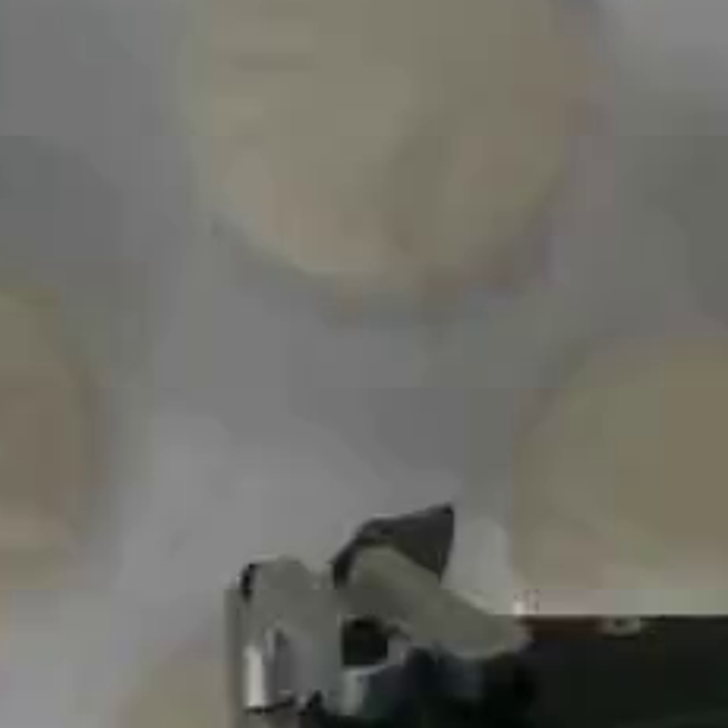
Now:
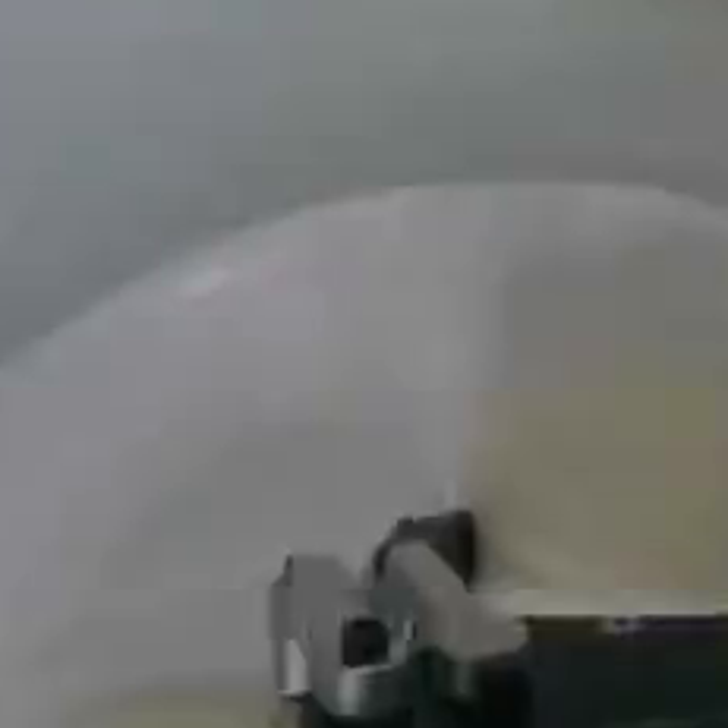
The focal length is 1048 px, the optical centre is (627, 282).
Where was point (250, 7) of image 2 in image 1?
out of view
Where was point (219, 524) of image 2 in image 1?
out of view
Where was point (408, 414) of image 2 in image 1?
out of view
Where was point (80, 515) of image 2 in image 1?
out of view
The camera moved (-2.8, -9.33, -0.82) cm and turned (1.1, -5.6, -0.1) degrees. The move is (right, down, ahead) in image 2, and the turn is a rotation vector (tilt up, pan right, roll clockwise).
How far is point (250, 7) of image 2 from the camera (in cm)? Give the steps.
Same point in image 1: out of view, so can't triangulate
Depth ≈ 22.3 cm
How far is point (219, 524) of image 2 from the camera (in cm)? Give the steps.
Same point in image 1: out of view, so can't triangulate
Depth ≈ 21.3 cm
